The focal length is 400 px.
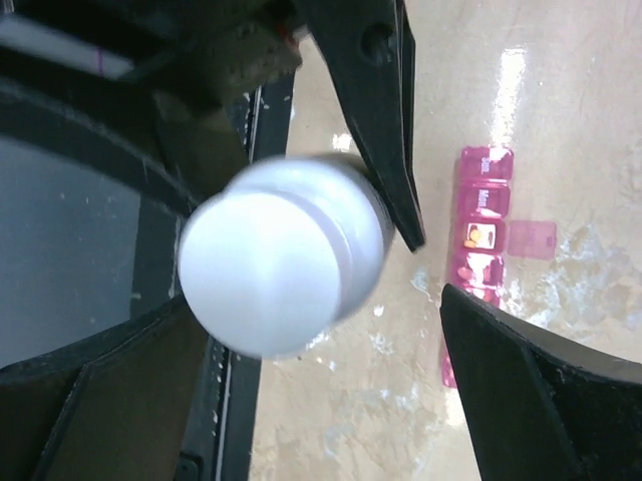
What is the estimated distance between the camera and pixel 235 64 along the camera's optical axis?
0.13 m

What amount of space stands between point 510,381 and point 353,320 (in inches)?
10.98

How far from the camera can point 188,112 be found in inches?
5.32

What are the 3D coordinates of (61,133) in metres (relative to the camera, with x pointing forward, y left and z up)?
(0.095, 0.065, 0.028)

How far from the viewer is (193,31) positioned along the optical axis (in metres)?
0.10

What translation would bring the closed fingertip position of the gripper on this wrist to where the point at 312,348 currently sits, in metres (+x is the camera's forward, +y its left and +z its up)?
(0.229, 0.014, -0.079)

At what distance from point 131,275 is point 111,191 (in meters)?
0.09

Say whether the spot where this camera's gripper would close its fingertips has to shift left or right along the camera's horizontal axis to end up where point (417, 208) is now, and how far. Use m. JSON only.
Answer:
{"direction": "right", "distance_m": 0.032}

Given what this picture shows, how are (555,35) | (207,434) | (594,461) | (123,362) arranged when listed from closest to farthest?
(594,461), (123,362), (555,35), (207,434)

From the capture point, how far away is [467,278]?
12.70 inches

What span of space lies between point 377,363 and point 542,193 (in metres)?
0.20

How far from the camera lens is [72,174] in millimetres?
427

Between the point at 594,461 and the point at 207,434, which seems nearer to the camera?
the point at 594,461

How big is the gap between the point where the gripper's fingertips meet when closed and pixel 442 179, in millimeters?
231

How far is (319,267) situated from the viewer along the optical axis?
0.271 feet

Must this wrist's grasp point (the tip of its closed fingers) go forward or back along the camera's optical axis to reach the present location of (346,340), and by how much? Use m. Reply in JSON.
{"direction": "forward", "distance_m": 0.220}

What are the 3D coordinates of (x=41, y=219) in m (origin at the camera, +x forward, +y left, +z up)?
(0.439, 0.324, 0.030)

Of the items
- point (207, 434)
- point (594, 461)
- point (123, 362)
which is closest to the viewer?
point (594, 461)

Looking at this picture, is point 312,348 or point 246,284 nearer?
point 246,284

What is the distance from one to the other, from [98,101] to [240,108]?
0.30 m

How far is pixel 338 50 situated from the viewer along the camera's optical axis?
88mm

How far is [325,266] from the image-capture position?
3.24 inches

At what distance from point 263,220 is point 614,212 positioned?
1.095 ft

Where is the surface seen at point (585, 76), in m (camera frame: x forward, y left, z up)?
(0.313, -0.206, 0.137)

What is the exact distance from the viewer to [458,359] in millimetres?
127

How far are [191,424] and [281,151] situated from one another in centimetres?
29.5

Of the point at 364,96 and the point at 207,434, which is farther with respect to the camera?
the point at 207,434
